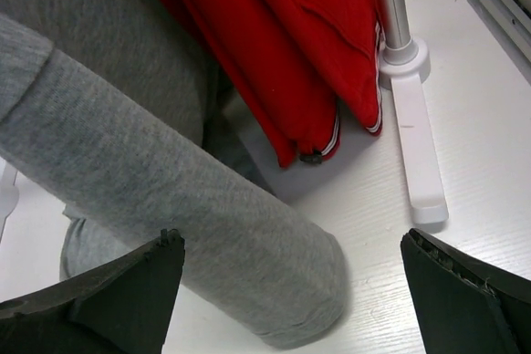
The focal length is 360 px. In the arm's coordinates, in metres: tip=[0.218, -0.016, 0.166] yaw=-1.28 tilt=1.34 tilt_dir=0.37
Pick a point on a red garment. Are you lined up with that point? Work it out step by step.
Red garment: pixel (288, 26)
Going straight down, the gripper lands at: (363, 302)
Offset right in the picture ≈ 0.000 m
Offset up in the picture ≈ 0.125 m
Picture right, in the arm's axes = (cos(yaw), sin(yaw)) = (cos(-1.28), sin(-1.28)) = (0.287, -0.958)
Picture up, in the arm's axes = (-sin(yaw), cos(yaw)) = (0.958, 0.287)
Move = offset right × picture right + offset up × picture up = 0.000 × (0.287, -0.958) + 0.125 × (0.958, 0.287) = (0.120, 0.036) m
New position = tip + move = (0.218, -0.016) + (0.120, 0.036) = (0.338, 0.020) m
Length of the move = √(0.120² + 0.036²) = 0.125 m
Lined up (within 0.02 m)? 0.125 ≥ 0.02, so no
